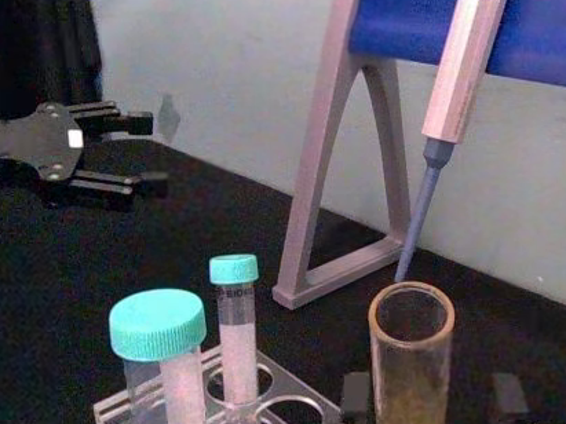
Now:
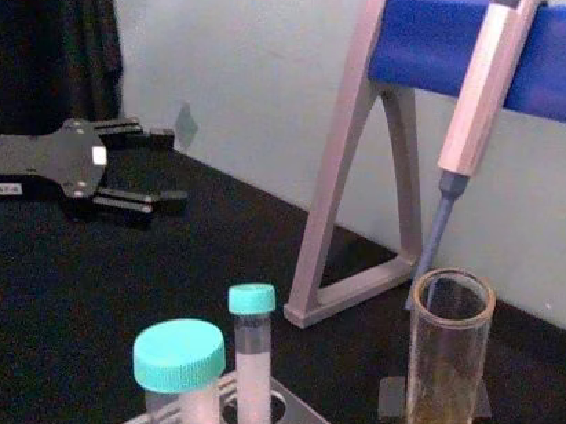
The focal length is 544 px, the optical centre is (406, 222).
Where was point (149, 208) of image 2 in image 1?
[129, 190]
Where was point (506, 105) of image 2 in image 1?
[488, 69]
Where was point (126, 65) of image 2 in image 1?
[104, 57]
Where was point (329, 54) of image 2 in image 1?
[310, 34]
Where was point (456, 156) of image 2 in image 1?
[439, 122]
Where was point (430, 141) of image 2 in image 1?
[414, 113]
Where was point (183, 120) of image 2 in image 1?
[166, 111]
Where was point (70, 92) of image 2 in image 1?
[47, 83]
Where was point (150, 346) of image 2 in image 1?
[127, 313]
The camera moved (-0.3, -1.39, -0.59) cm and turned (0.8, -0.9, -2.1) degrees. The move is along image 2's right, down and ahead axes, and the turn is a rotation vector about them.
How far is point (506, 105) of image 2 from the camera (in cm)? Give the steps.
In image 1: (488, 69)
Lens distortion: small
Corrected for the turn = (488, 69) rotated by (-0.8, 0.9, 2.1) degrees = (502, 80)
Shift in y = 80 − 105 = -25 px
Pixels from centre = 80 − 222 = -142 px
Depth = (focal length × move down − pixels from centre × move ahead) / shift = (544 × (-1.39) − (-142) × (-0.59)) / (-25) = (-756.16 − 83.78) / (-25) = -839.94 / (-25) = 33.6 cm
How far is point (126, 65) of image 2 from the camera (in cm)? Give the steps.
In image 1: (104, 57)
Lens distortion: small
Corrected for the turn = (104, 57) rotated by (-0.8, 0.9, 2.1) degrees = (122, 56)
Shift in y = 56 − 65 = -9 px, too small to triangulate
Depth by eye ≈ 91.7 cm
